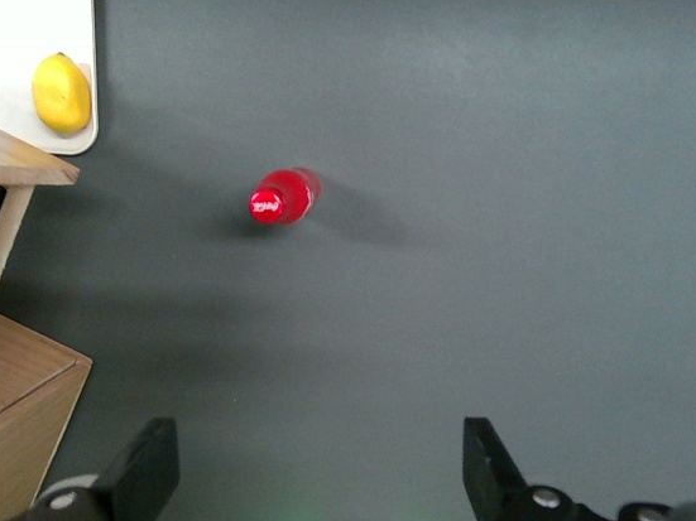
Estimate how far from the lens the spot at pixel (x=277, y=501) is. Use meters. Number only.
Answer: 0.666
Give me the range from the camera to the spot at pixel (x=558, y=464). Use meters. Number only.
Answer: 0.644
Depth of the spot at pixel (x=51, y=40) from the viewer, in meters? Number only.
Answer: 0.543
